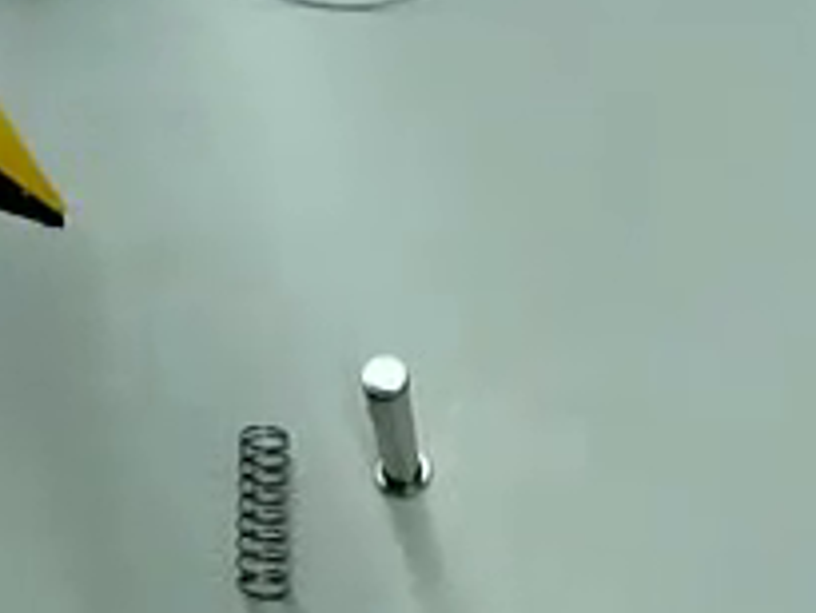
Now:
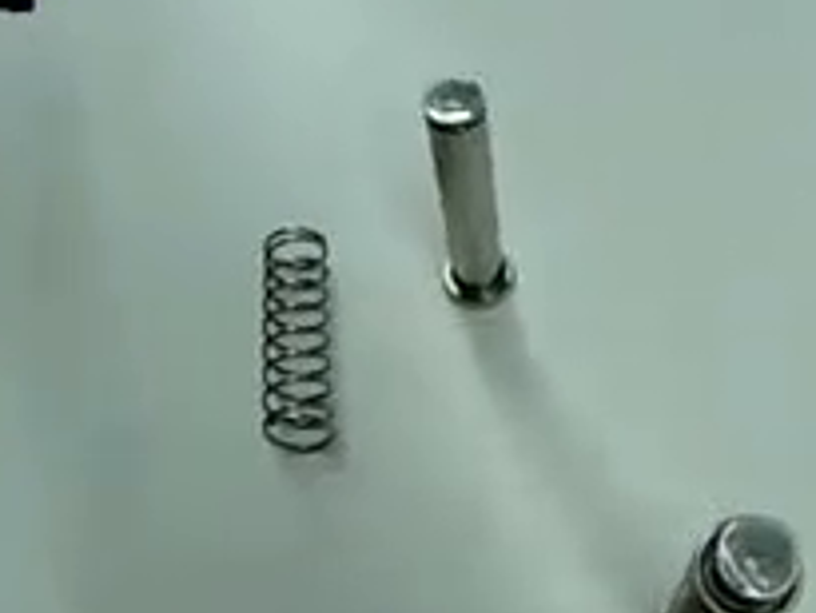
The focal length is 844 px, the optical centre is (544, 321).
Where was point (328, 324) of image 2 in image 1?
[287, 502]
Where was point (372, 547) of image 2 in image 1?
out of view
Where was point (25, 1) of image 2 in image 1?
[57, 220]
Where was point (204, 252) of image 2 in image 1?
[195, 427]
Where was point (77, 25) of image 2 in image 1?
[87, 186]
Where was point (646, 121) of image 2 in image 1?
[554, 342]
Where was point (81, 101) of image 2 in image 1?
[91, 266]
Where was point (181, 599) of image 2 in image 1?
out of view
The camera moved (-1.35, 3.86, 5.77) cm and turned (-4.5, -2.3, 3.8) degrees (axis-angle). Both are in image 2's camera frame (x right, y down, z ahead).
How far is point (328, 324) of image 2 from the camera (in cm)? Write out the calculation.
In image 1: (287, 502)
Lens distortion: too large to triangulate
Depth ≈ 19.2 cm
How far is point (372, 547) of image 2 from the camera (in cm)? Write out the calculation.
In image 1: out of view, so can't triangulate
Depth ≈ 16.3 cm
